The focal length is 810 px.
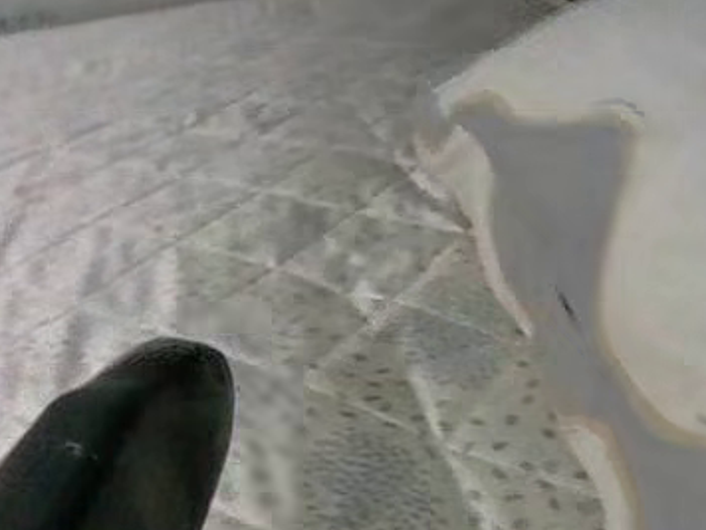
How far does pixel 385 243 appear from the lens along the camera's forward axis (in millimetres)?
580

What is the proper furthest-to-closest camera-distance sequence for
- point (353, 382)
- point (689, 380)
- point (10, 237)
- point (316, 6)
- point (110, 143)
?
point (316, 6) > point (110, 143) > point (10, 237) > point (353, 382) > point (689, 380)

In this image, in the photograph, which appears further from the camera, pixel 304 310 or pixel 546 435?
pixel 304 310

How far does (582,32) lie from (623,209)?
0.167 metres

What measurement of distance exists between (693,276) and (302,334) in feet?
0.874

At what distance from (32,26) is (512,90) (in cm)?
102.2

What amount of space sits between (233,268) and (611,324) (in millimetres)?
325

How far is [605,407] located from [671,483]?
0.190ft

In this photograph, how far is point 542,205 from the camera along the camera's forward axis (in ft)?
1.315

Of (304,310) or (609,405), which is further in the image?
(304,310)

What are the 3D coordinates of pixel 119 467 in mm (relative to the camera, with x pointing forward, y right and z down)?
(72, -20, 18)

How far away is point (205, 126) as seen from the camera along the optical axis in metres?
0.827

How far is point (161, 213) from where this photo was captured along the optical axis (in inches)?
26.52

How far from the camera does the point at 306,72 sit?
36.23 inches

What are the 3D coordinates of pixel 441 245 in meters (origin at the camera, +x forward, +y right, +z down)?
(0.568, 0.063, -0.013)

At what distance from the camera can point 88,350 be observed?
520mm

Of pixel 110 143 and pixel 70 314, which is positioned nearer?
pixel 70 314

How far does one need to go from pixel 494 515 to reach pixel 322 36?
781 millimetres

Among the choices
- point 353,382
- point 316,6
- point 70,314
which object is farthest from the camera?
point 316,6

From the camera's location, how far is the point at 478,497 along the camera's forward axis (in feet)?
1.218

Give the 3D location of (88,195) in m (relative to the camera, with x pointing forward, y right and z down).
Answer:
(0.727, -0.225, -0.058)

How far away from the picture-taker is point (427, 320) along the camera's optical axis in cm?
49.6

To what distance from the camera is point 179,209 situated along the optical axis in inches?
26.61
